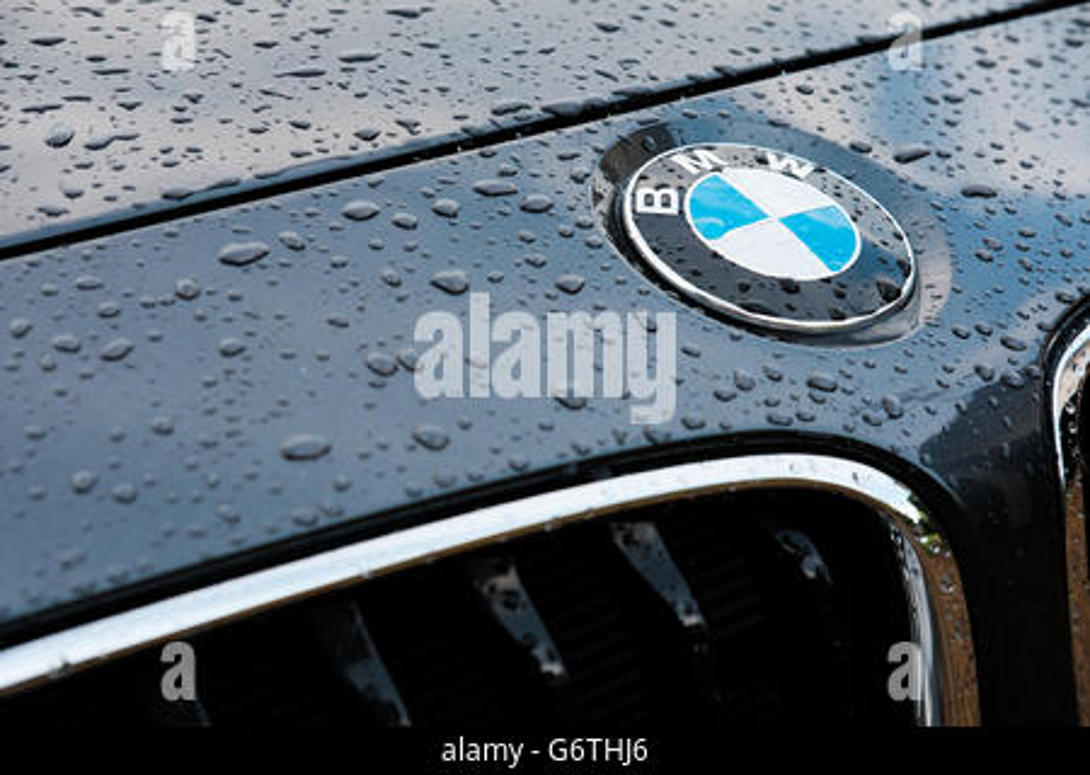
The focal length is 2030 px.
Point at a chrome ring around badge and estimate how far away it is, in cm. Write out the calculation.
Pixel: (769, 238)
Opposite edges: (626, 192), (914, 284)
Size in the image = √((914 - 626)² + (284 - 192)²) = 302 px
Physical size ≈ 8.1 cm
Depth = focal length × physical size / size in the image = 2030 × 8.1 / 302 = 54.4 cm
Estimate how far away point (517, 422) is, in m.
0.49
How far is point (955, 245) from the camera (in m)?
0.56
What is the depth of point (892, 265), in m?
0.55
